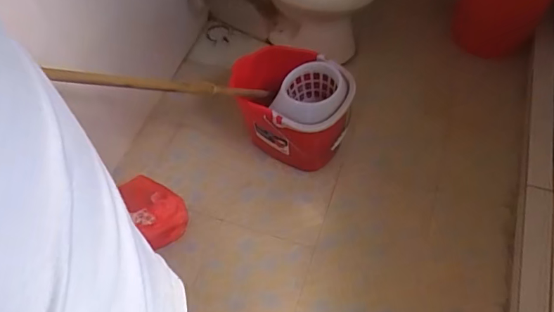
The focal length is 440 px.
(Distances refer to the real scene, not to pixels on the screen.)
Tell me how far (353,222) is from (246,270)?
0.365m

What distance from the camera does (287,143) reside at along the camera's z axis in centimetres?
133.2

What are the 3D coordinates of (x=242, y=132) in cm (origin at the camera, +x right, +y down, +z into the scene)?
(-11.8, -8.3, 151.1)

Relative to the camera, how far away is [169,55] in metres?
1.998

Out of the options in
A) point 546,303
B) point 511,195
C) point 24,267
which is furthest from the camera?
point 511,195

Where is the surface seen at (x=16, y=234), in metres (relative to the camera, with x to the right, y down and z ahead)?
(-0.073, 0.022, 0.121)

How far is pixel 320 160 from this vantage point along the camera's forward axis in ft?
4.590

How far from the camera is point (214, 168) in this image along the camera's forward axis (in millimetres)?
1453

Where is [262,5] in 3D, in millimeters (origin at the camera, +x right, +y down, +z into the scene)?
(-53, -544, 1591)

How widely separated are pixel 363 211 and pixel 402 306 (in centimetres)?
30.2

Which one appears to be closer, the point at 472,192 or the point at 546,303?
the point at 546,303

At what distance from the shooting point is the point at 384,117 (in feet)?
4.838

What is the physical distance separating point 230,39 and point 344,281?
43.55 inches

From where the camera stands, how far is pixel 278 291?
128.5 centimetres

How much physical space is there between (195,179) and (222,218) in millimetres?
162

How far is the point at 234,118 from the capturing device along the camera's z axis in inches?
60.21

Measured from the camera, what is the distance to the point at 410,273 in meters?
1.286

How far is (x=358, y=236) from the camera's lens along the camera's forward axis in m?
1.357

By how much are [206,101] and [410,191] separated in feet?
2.573

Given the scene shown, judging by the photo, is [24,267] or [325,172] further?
[325,172]

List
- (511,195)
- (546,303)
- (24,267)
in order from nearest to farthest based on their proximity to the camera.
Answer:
(24,267) → (546,303) → (511,195)

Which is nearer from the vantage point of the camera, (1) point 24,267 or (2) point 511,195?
(1) point 24,267

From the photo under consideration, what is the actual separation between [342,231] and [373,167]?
0.241 metres
